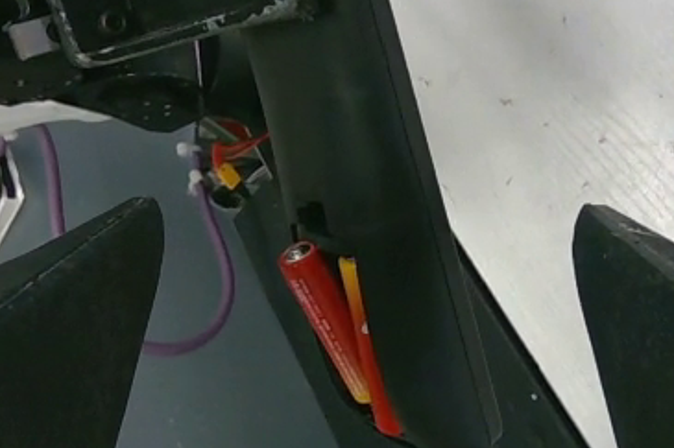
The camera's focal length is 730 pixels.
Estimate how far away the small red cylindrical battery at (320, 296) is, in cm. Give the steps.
Physical size ≈ 3.6 cm
Endpoints: (292, 245), (367, 381)
Size in the image = √((367 - 292)² + (381 - 245)²) = 155 px
Distance from the camera = focal length · physical size / size in the image = 730 · 3.6 / 155 = 17.0 cm
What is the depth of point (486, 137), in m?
0.37
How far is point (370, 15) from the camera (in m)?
0.14
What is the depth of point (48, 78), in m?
0.32
